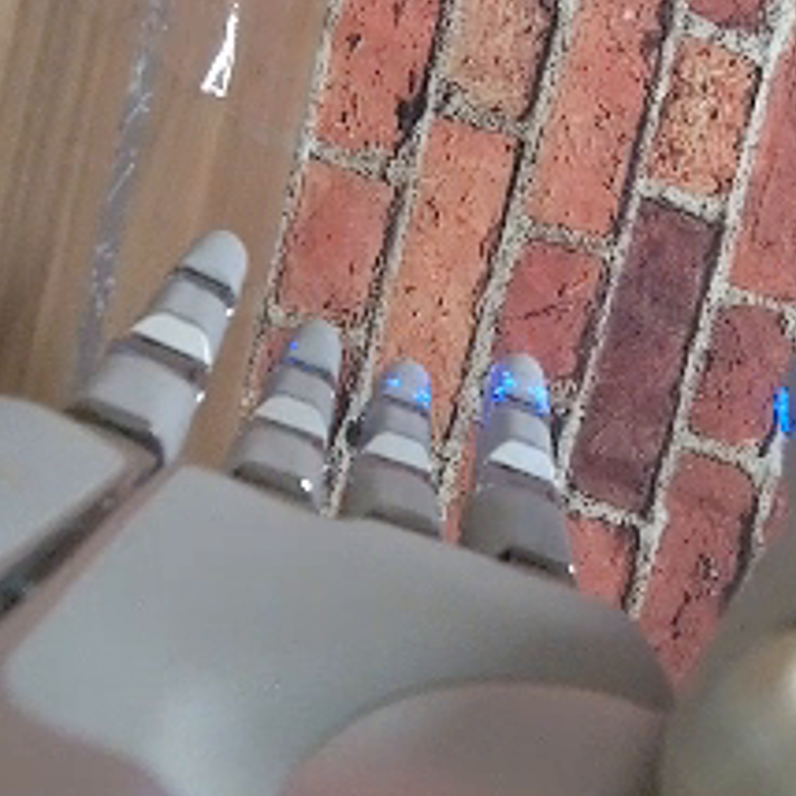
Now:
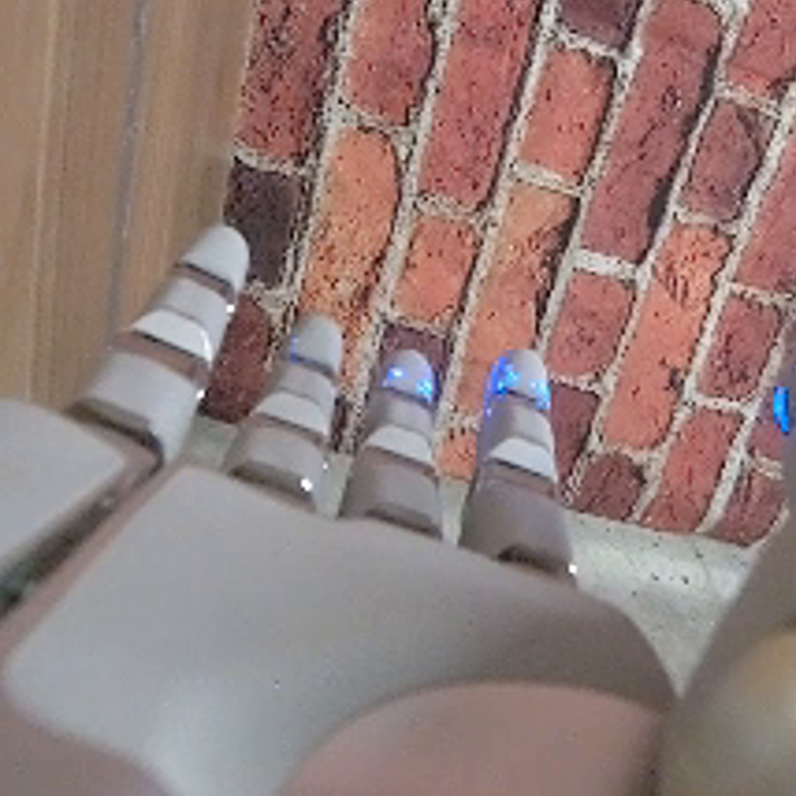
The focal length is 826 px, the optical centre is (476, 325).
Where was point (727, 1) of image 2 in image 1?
[759, 463]
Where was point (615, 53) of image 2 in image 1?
[638, 522]
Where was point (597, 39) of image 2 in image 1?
[615, 507]
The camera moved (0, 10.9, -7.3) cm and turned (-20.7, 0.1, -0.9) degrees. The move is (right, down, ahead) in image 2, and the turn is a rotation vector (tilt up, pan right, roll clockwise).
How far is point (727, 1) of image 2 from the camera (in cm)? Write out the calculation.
Match in image 1: (759, 463)
Lens distortion: small, but non-square pixels can throw off triangulation
Estimated depth ≈ 60.5 cm
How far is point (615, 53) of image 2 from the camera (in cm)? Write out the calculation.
Match in image 1: (638, 522)
Lens distortion: small, but non-square pixels can throw off triangulation
Estimated depth ≈ 61.3 cm
